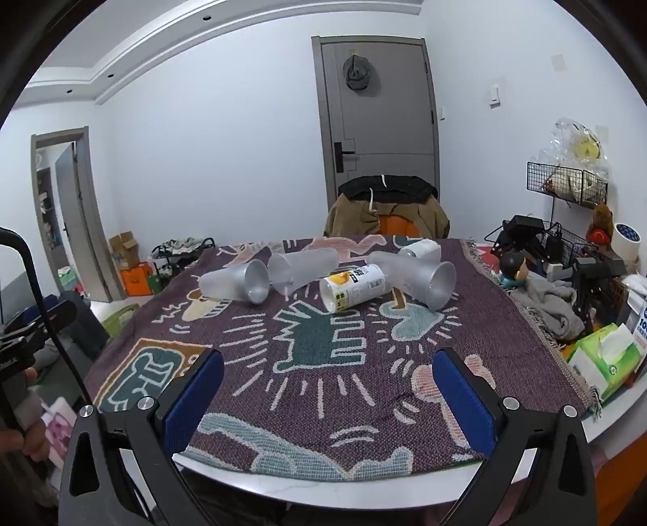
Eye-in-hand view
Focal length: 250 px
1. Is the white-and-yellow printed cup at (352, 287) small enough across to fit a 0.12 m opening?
Yes
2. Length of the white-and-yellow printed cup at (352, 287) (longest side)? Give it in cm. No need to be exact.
12
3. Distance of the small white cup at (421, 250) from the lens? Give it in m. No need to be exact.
0.50
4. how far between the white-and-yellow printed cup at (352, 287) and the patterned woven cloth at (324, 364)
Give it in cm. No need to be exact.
14
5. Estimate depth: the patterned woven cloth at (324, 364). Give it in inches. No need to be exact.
13
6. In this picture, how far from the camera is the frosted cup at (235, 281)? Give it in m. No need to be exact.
0.45
